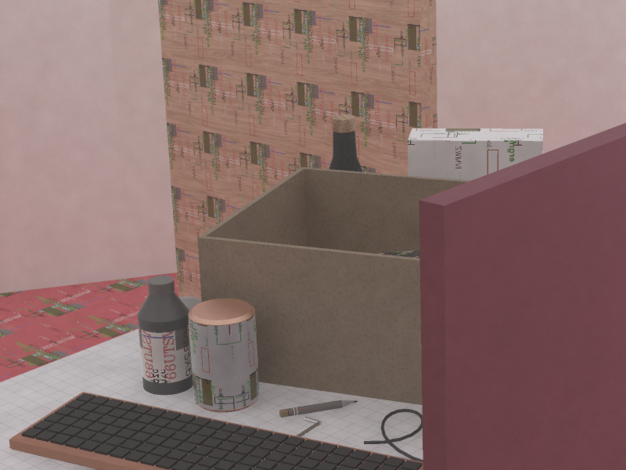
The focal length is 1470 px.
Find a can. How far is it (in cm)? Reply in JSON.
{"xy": [224, 355], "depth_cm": 160.9}
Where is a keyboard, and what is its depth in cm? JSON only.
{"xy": [180, 442], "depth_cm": 153.2}
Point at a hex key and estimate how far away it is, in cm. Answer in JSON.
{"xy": [311, 427], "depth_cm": 158.4}
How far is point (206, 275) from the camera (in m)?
1.692
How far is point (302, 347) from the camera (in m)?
1.671
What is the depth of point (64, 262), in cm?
429.3
